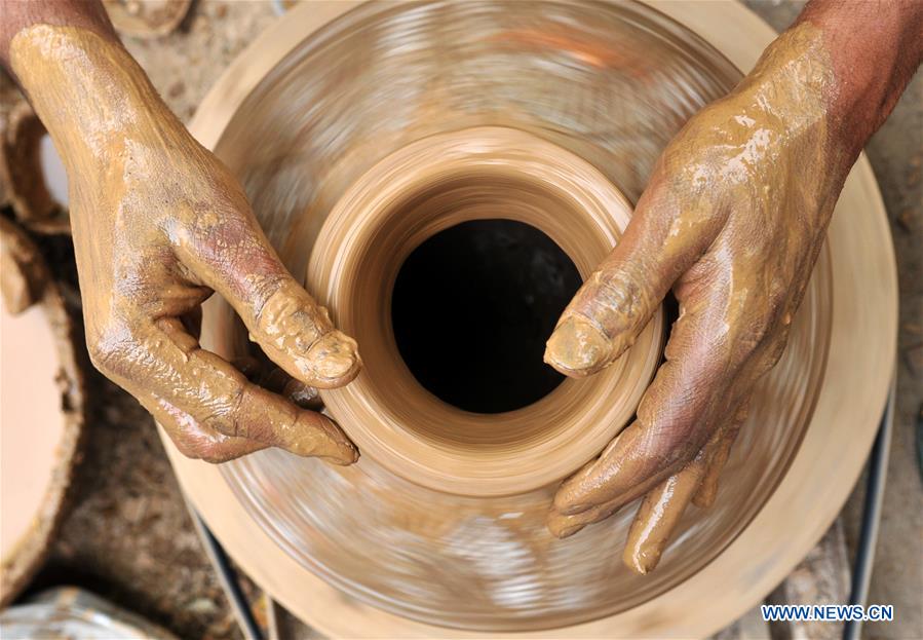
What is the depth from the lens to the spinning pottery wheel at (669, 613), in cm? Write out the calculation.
Opposite edges: (161, 435), (872, 435)
True size across the view ≈ 25.8 cm
Size in pixels = 872 − 161 = 711 px
Focal length ≈ 1770 px
Depth = focal length × true size / size in pixels = 1770 × 25.8 / 711 = 64.2 cm
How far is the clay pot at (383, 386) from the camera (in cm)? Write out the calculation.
Opposite edges: (485, 126), (485, 498)
True size across the view ≈ 12.5 cm
Size in pixels = 498 − 126 = 372 px
Depth = focal length × true size / size in pixels = 1770 × 12.5 / 372 = 59.5 cm
